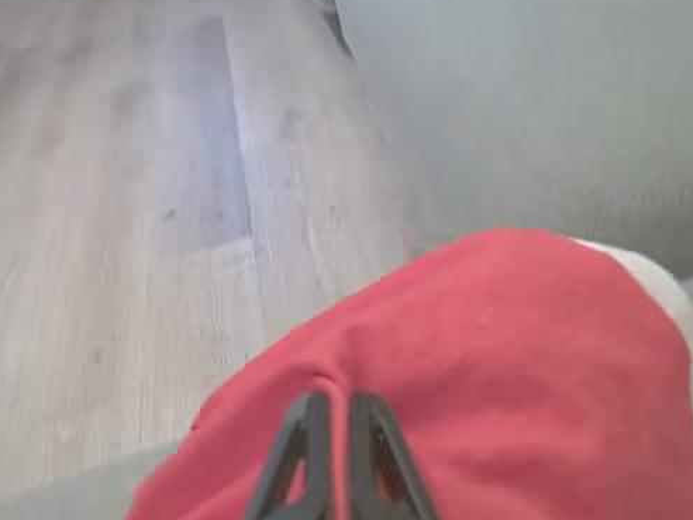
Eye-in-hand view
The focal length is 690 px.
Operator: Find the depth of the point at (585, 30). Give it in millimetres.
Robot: 647mm.
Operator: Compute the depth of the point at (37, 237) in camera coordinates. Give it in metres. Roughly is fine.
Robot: 1.33m.
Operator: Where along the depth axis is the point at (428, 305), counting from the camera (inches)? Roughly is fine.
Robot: 5in.
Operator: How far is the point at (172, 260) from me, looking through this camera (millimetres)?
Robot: 1164mm.
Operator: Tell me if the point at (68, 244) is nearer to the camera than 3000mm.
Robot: Yes.
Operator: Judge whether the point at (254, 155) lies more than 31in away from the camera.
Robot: Yes.
